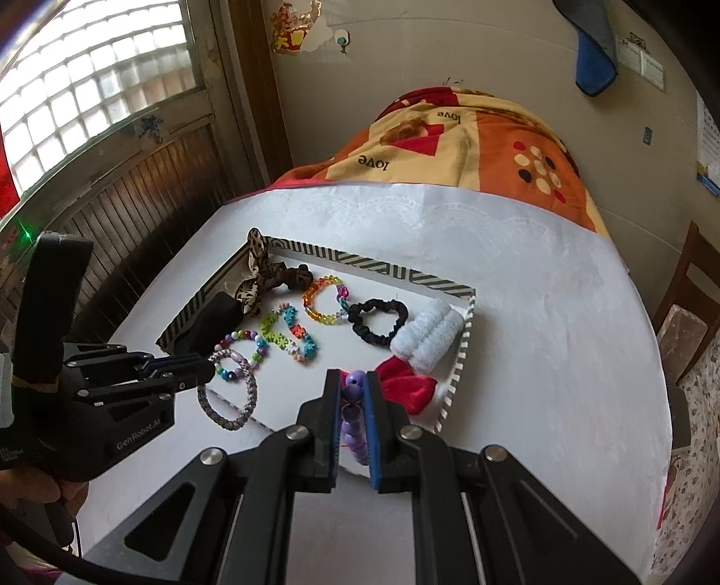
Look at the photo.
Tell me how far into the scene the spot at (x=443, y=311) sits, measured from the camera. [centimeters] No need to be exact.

The camera is separated from the spot at (x=443, y=311) by 28cm.

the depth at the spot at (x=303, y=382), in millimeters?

From the viewpoint of this photo, the spot at (x=303, y=382) is 279mm away.

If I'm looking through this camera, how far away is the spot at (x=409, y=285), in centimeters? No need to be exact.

From the lens, the spot at (x=409, y=285) is about 34cm away.

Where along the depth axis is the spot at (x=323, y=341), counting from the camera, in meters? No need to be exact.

The distance from the camera to the spot at (x=323, y=341) is 0.31m.

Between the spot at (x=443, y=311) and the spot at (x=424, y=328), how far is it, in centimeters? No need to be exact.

distance from the spot at (x=424, y=328) to the spot at (x=443, y=311) is roughly 3cm

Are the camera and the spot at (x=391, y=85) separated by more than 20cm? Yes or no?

Yes.

